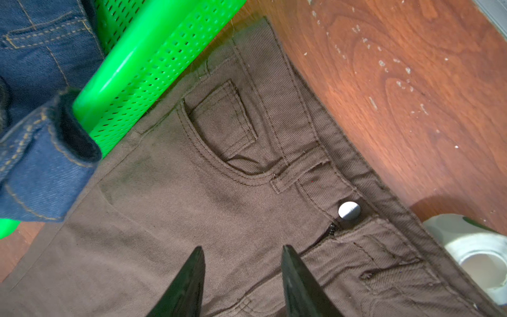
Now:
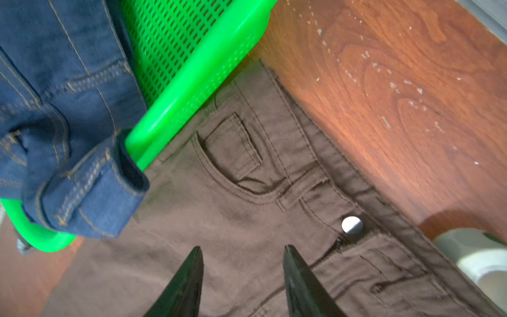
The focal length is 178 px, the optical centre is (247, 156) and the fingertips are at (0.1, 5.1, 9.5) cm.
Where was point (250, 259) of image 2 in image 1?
[238, 246]
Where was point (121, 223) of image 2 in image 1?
[64, 203]
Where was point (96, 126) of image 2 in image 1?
[47, 94]
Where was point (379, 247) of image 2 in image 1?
[375, 233]
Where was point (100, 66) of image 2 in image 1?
[50, 20]
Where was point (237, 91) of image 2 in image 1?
[235, 53]
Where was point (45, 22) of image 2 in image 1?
out of view
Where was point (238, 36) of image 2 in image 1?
out of view
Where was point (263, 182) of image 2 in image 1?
[256, 161]
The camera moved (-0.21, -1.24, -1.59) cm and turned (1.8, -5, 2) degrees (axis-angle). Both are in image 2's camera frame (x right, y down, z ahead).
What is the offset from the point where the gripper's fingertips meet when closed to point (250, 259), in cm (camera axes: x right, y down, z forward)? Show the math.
In image 1: (238, 246)
Lens distortion: small
With the camera's turn undone = (238, 246) rotated by (-1.8, 5, -2) degrees = (257, 253)
Disparity in x = 257 - 250 = 7 px, too small to triangulate
Depth by eye: about 21.0 cm
Right of the camera: about 0.4 cm
Down from the camera: about 11.3 cm
Offset = (right, down, depth) - fingertips = (0.4, 11.3, 21.0) - (0.1, 5.1, 9.5) = (0.3, 6.2, 11.5) cm
Between the fingers? no
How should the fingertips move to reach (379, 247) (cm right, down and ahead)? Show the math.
In image 1: (375, 233)
Lens distortion: small, but non-square pixels can throw off triangulation
Depth by eye: about 15.7 cm
Right of the camera: about 11.7 cm
Down from the camera: about 7.4 cm
Offset = (right, down, depth) - fingertips = (11.7, 7.4, 15.7) - (0.1, 5.1, 9.5) = (11.6, 2.3, 6.2) cm
Between the fingers? no
